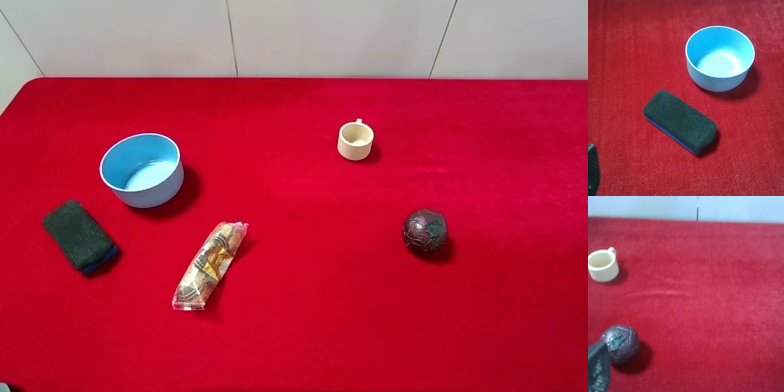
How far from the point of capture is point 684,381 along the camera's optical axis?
381 millimetres

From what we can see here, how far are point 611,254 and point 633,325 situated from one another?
15.6 cm

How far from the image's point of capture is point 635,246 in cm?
58.2

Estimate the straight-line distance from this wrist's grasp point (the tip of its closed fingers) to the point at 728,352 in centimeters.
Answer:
30.5

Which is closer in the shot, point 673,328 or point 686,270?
point 673,328

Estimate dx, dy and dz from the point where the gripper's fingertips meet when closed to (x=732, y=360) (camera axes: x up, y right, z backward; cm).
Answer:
(-7.7, 6.7, -28.3)

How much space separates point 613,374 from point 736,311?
1.242 feet

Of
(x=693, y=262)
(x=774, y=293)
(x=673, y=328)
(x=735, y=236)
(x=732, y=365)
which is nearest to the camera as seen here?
(x=732, y=365)

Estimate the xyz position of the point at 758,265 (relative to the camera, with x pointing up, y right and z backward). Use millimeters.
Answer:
(64, 159, -545)

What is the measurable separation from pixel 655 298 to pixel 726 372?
0.635ft

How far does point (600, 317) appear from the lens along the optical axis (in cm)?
45.6

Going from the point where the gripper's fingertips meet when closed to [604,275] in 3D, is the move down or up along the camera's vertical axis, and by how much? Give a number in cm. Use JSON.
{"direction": "up", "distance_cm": 6.5}

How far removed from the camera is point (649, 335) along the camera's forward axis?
0.433 meters

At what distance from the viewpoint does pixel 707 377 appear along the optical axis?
38.5cm

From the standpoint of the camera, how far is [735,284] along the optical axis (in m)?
0.508

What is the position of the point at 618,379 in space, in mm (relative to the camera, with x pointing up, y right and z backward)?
(-39, -30, -115)

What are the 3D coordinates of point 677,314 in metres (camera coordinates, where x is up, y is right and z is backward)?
(-0.038, -0.015, -0.460)

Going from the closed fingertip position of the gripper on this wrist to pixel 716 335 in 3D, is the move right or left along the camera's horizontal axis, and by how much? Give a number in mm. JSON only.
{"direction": "right", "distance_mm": 46}

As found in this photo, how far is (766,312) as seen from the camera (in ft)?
1.520

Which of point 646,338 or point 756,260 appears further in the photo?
point 756,260

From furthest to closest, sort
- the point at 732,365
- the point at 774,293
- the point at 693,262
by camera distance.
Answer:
the point at 693,262
the point at 774,293
the point at 732,365

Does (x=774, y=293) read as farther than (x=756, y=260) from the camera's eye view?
No

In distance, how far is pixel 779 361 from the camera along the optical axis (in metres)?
0.399

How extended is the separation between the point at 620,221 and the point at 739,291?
35.5 centimetres

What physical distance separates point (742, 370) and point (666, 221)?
1.380ft

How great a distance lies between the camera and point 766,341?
0.423 meters

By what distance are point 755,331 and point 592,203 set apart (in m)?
0.510
